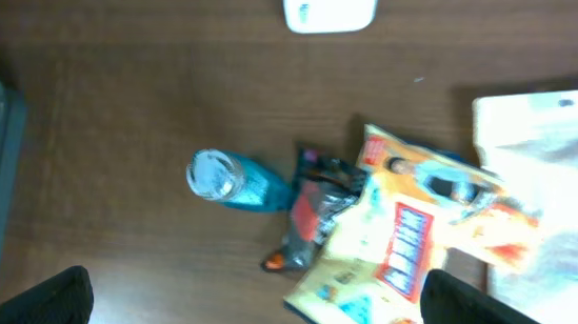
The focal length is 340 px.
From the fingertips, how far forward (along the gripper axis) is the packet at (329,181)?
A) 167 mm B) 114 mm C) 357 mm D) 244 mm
D) 244 mm
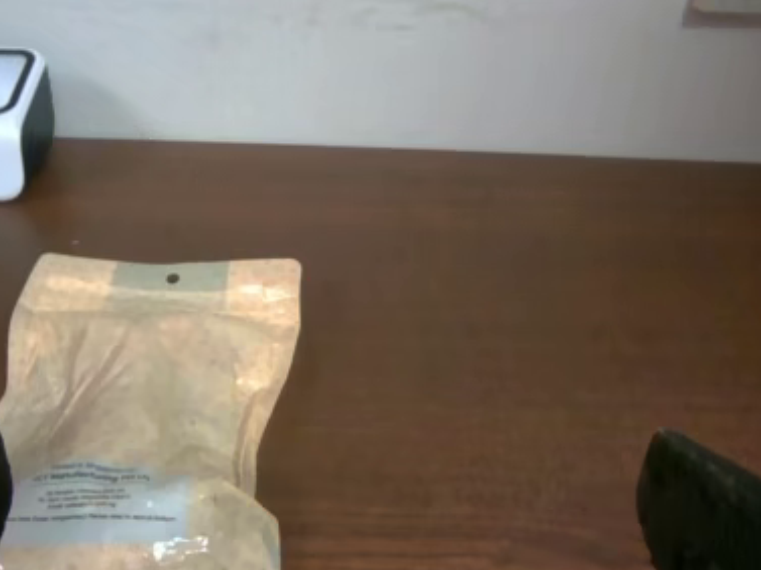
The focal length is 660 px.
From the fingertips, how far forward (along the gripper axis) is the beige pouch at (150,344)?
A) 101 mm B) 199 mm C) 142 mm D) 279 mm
B) 199 mm
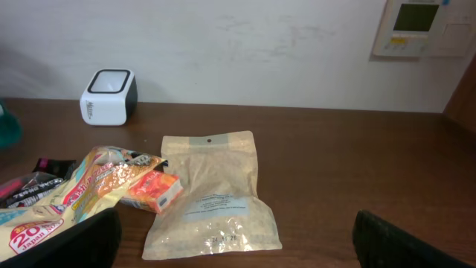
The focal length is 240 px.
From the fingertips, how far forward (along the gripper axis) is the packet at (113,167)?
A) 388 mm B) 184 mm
B) 184 mm
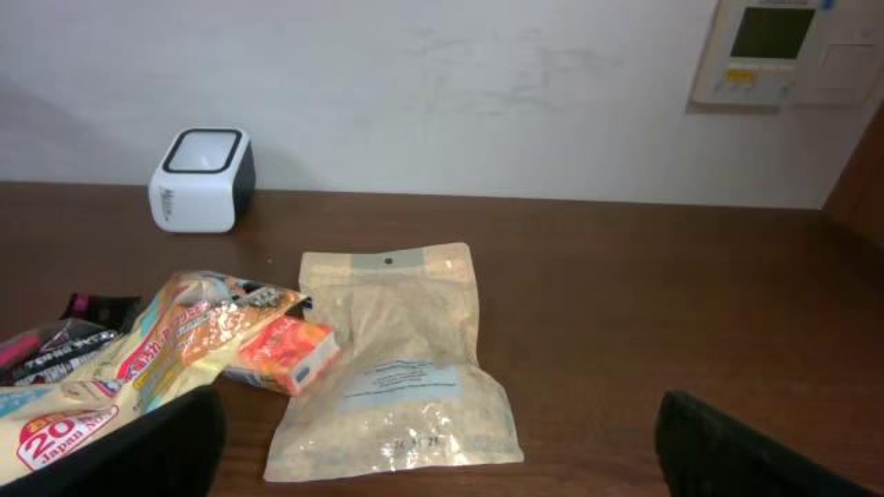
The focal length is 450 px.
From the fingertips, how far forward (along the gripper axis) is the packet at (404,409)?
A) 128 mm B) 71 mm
A) 128 mm
